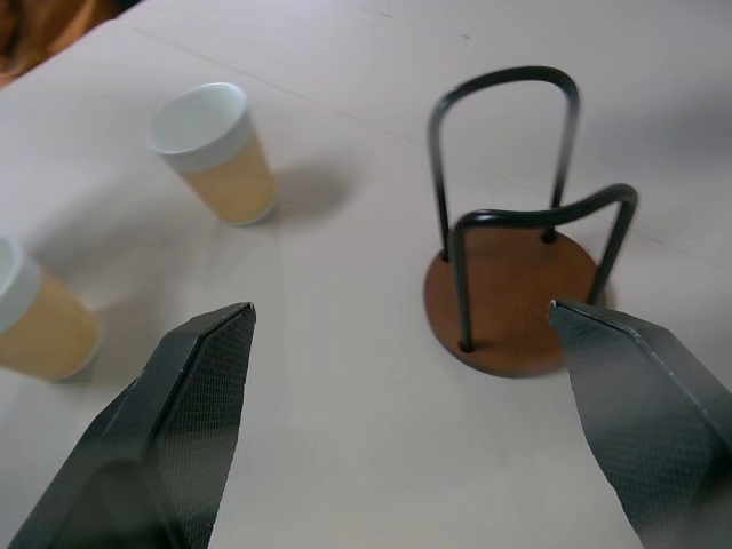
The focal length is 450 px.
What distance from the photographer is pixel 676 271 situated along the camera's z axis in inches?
9.33

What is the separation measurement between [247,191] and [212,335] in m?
0.26

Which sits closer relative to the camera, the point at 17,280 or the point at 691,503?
the point at 691,503

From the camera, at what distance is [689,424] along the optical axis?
0.205ft

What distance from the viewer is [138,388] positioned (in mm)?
65

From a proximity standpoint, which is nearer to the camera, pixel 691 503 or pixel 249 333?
pixel 691 503

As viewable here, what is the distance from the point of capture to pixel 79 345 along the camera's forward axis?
0.972ft

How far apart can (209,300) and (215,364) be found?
0.24m

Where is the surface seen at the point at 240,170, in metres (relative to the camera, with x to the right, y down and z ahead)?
(-0.083, -0.072, 0.312)

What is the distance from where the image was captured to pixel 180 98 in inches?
12.08

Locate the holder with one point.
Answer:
(515, 286)

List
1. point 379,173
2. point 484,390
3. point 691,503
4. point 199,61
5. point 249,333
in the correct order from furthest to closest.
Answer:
point 199,61 > point 379,173 > point 484,390 > point 249,333 > point 691,503

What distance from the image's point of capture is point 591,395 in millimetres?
86

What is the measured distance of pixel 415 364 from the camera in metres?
0.24

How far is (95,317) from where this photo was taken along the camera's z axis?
1.030ft

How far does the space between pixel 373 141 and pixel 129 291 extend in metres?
0.21

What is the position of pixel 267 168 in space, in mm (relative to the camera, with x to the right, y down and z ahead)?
(-70, -80, 339)

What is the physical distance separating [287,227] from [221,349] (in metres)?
0.25
